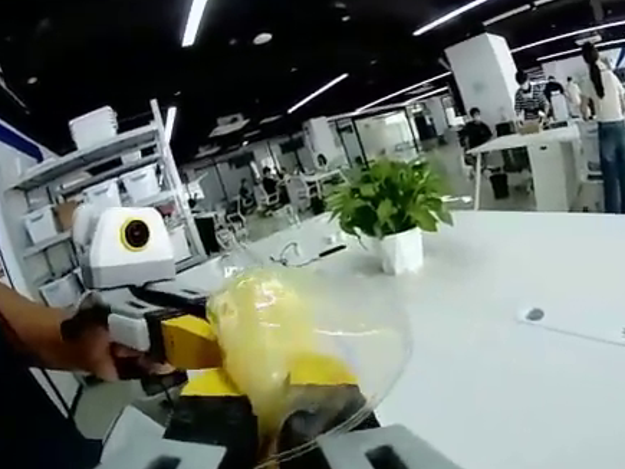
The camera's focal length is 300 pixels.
1. How far into the scene is the point at (466, 39), counting from the camera (m)?
3.80
2. checking depth order, the point at (516, 327) or the point at (216, 0) nearer the camera?
point at (516, 327)
3. What's the range from the camera to the point at (237, 190) (m)?
5.12
4. I need to know which is nearer the camera, the point at (28, 131) or the point at (301, 206).
point at (28, 131)
5. Depth to the point at (259, 117), please. Give it in m.
5.04
6. how far is it the point at (28, 131) to the point at (259, 117)
Give it in m.
3.79
